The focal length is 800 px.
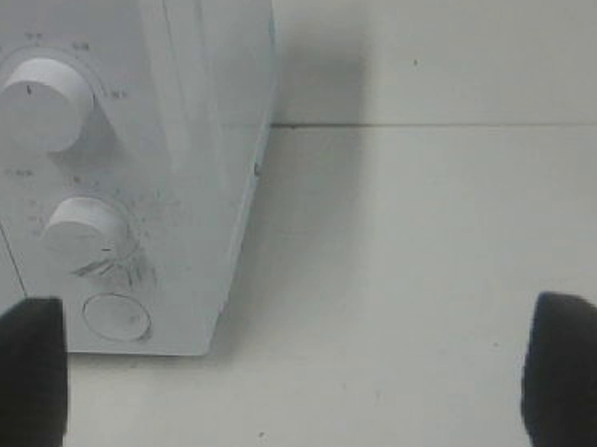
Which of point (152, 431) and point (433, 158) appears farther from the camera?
point (433, 158)

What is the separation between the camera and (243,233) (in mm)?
523

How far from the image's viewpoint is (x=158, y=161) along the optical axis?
0.36 m

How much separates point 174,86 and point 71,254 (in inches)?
3.67

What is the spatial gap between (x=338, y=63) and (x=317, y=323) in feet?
1.01

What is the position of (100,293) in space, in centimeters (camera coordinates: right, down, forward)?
(-10.2, 3.6, 42.0)

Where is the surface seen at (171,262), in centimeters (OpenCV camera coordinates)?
(-6.3, 1.9, 40.1)

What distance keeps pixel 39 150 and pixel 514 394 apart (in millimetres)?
270

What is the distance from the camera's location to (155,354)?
0.45 meters

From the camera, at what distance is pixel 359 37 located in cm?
74.5

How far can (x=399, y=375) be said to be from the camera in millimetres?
448

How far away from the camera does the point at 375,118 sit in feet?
2.10

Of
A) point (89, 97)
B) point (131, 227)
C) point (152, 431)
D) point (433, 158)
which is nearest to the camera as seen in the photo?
point (89, 97)

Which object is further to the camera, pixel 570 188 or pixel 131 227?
pixel 570 188

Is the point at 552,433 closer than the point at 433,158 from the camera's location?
Yes

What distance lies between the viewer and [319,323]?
48.0cm

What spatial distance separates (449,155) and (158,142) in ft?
0.98

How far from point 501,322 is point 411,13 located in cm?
40.3

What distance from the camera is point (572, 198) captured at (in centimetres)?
55.1

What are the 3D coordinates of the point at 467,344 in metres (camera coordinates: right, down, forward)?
(0.095, 0.067, 0.461)

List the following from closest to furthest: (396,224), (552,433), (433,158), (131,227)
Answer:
(552,433)
(131,227)
(396,224)
(433,158)

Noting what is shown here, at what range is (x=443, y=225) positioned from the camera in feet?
1.77

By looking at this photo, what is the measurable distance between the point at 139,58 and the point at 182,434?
20.4 cm
